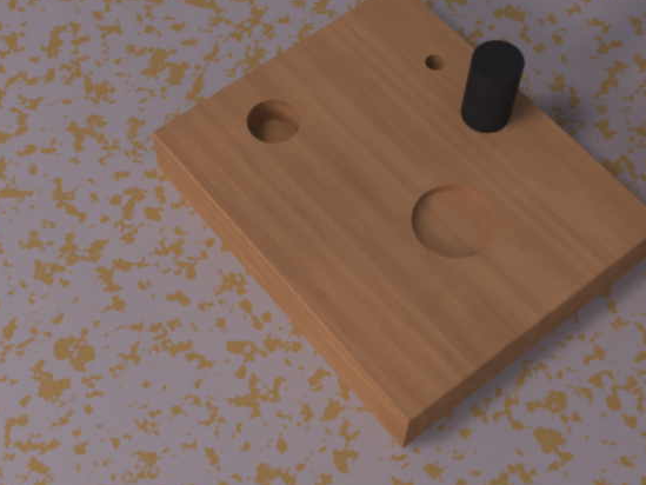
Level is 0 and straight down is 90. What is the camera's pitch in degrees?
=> 60°.
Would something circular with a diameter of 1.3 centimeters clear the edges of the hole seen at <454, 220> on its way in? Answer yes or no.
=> Yes.
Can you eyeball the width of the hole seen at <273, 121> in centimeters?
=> 1.7 centimeters.
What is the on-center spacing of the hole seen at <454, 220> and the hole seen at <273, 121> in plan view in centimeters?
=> 6.6 centimeters.
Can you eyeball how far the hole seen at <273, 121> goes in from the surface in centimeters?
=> 1.1 centimeters.
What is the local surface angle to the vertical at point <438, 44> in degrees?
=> 90°.
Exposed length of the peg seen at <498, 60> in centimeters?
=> 2.6 centimeters.
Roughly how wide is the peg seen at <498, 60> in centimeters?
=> 1.6 centimeters.
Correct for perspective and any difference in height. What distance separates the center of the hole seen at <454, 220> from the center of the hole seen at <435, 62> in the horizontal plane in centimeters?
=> 6.1 centimeters.
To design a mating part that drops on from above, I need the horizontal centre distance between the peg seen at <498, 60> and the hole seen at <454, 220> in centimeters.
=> 4.2 centimeters.
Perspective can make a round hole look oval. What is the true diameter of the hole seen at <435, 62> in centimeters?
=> 0.7 centimeters.
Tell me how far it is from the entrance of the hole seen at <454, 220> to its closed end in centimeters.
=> 0.4 centimeters.
